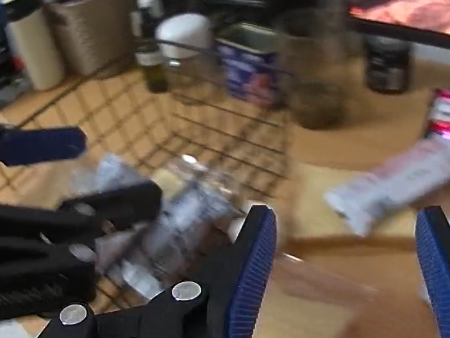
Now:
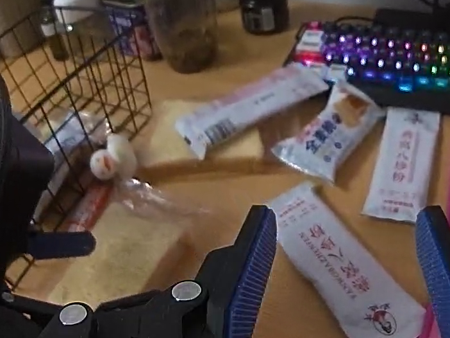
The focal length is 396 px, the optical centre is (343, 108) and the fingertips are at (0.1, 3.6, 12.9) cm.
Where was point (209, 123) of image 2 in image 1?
[367, 199]
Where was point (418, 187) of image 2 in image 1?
out of view
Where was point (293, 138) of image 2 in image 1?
out of view
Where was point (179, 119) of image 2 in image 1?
[330, 191]
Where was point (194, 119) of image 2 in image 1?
[352, 194]
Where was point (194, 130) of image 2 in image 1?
[351, 205]
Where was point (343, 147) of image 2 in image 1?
out of view
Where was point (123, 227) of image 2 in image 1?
[281, 308]
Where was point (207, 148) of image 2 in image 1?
[369, 227]
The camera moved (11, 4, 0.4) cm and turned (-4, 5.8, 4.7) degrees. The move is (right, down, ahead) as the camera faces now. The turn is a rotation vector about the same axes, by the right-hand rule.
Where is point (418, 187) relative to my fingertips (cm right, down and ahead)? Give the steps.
Match in image 1: out of view, so can't triangulate
Depth by eye ≈ 30.2 cm
Right of the camera ≈ 5.9 cm
Down from the camera ≈ 6.2 cm
Offset = (right, down, depth) - fingertips = (5.9, 6.2, 30.2) - (0.1, 3.6, 12.9) = (5.8, 2.6, 17.3) cm
Would the fingertips close on that exact spot? no
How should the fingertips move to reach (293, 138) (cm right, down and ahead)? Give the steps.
Match in image 1: out of view, so can't triangulate
Depth by eye ≈ 33.0 cm
Right of the camera = (x - centre x) * depth / focal length = (293 - 343) * 33.0 / 396 = -4.2 cm
Down from the camera = (y - centre y) * depth / focal length = (138 - 108) * 33.0 / 396 = 2.5 cm
Offset = (right, down, depth) - fingertips = (-4.2, 2.5, 33.0) - (0.1, 3.6, 12.9) = (-4.3, -1.1, 20.1) cm
Would the fingertips close on that exact spot? no
